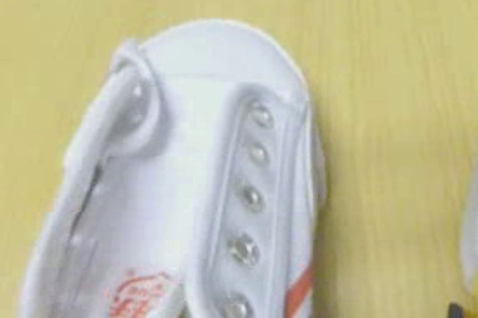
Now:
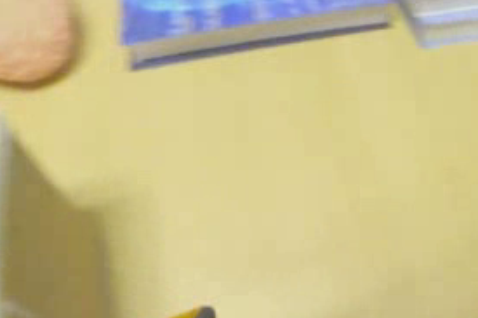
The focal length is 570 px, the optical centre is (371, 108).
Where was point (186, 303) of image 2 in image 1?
out of view
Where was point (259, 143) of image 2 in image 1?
[26, 28]
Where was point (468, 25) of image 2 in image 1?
out of view
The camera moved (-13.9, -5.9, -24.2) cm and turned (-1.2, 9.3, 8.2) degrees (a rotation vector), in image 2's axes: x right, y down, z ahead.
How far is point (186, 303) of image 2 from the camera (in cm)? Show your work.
Match in image 1: out of view, so can't triangulate
Depth by eye ≈ 37.5 cm
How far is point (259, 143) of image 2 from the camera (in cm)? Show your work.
Match in image 1: (26, 28)
Lens distortion: too large to triangulate
Depth by eye ≈ 47.5 cm
